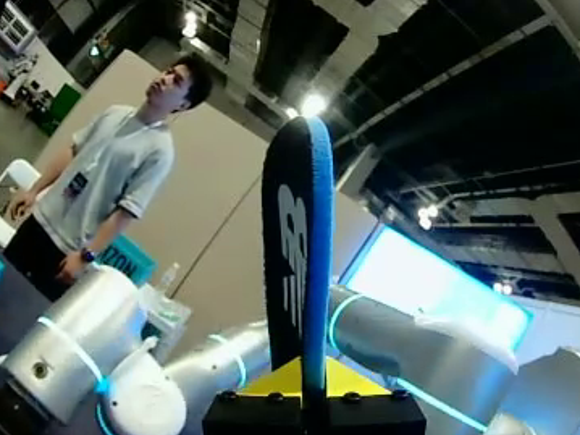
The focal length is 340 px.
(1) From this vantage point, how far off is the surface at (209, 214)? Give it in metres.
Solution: approximately 2.149 m
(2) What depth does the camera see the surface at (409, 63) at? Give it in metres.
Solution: approximately 6.134 m
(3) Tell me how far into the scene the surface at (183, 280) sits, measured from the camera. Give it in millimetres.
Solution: approximately 2047 mm
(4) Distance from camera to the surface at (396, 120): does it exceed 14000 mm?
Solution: no
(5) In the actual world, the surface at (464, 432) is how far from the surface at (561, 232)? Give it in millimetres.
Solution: approximately 8676 mm
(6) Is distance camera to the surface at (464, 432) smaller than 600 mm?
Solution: yes
